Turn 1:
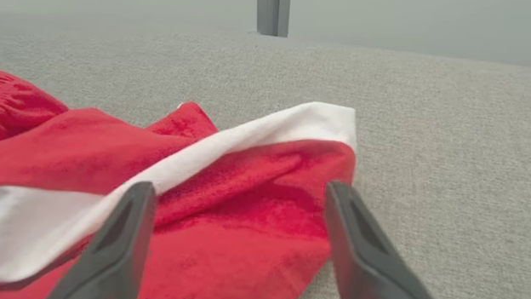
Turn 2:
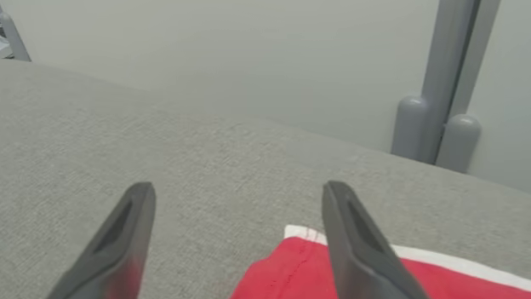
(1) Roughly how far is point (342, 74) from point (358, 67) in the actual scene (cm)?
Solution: 2.7cm.
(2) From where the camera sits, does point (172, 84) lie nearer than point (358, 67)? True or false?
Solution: False.
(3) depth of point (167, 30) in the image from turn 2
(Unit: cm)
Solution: 72.7cm.
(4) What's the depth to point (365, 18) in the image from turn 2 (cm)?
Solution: 55.1cm.
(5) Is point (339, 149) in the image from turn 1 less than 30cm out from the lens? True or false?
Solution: True.
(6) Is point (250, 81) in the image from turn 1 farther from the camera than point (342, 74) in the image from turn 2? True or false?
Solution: False.
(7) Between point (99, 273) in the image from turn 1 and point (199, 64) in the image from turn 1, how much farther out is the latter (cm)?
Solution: 27.1cm.
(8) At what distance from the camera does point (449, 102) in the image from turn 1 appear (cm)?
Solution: 31.5cm.
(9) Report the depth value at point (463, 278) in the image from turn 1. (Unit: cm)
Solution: 18.9cm.
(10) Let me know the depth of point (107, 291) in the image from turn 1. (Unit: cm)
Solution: 7.4cm.
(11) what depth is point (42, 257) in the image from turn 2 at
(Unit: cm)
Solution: 23.2cm.
